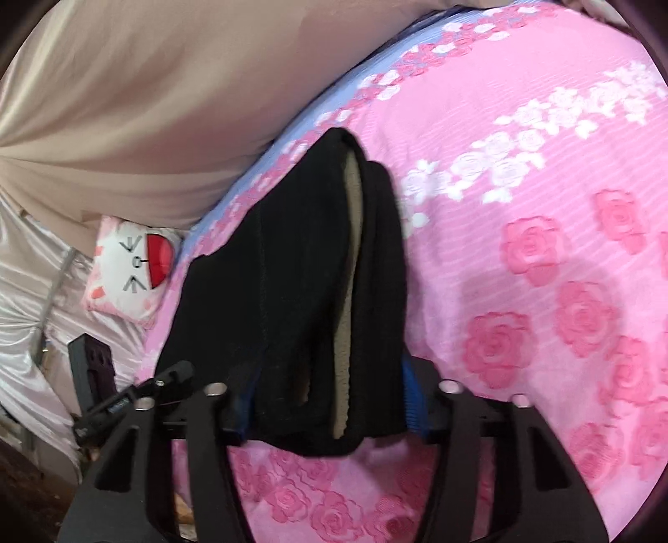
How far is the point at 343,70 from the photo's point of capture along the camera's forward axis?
369mm

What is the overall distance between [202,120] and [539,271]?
1.747 feet

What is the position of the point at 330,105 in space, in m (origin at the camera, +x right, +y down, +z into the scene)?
(-0.004, -0.300, 0.389)

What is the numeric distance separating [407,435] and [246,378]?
74mm

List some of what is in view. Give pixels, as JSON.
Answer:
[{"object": "pants", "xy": [292, 293]}]

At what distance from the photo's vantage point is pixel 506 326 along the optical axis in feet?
0.29

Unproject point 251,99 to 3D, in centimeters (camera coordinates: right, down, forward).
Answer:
(-14.6, -31.3, 36.9)

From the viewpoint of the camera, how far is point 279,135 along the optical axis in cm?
50.4

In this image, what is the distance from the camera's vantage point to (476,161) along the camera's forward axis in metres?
0.14

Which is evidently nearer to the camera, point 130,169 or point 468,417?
point 468,417

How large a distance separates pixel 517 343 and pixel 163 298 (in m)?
0.94

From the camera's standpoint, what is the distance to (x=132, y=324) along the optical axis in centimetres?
77.3

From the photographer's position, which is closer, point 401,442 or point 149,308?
point 401,442

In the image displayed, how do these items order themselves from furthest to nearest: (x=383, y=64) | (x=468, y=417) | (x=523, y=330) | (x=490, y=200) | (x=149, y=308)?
(x=149, y=308)
(x=383, y=64)
(x=490, y=200)
(x=523, y=330)
(x=468, y=417)

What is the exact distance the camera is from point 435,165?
162 millimetres

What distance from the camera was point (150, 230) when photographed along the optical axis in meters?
0.72

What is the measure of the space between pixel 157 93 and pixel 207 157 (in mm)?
208

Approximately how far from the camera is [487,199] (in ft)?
0.40
